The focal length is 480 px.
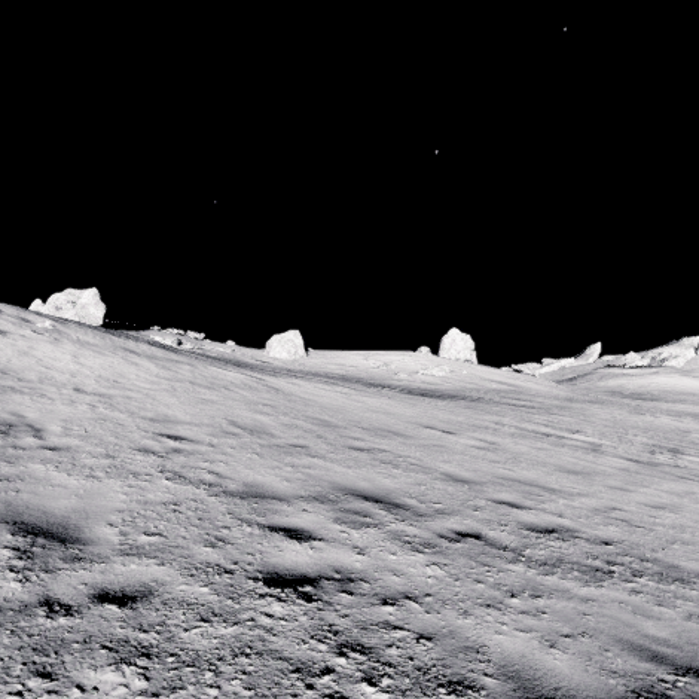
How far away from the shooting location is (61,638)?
3014 mm

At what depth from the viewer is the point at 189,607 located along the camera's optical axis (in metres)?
3.56

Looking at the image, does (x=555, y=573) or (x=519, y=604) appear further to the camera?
(x=555, y=573)

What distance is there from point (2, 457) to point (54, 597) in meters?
3.60

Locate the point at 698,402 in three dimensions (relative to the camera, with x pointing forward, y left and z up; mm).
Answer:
(58266, -42927, -6675)

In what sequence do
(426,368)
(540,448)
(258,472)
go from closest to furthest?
(258,472), (540,448), (426,368)

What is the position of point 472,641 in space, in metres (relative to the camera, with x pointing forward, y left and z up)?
(3.66, -0.95, -2.26)

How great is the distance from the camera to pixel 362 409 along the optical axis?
1583cm

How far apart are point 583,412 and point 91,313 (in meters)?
29.0

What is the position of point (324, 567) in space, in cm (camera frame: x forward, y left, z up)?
(455, 23, -210)

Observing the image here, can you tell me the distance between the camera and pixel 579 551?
20.1 feet

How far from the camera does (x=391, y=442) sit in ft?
37.1

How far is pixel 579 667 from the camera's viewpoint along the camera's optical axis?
3515 millimetres

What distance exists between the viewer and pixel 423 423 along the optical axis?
49.5ft

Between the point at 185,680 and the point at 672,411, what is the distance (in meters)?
47.7

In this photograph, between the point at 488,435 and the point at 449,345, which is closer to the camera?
the point at 488,435

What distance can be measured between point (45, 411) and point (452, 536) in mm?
7456

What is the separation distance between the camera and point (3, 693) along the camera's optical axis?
2530mm

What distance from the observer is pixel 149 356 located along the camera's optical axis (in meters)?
17.0

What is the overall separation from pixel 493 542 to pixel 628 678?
8.24 feet

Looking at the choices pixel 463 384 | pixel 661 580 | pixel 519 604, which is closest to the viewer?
pixel 519 604

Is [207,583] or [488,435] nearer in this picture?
[207,583]

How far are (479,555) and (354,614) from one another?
2.21 m
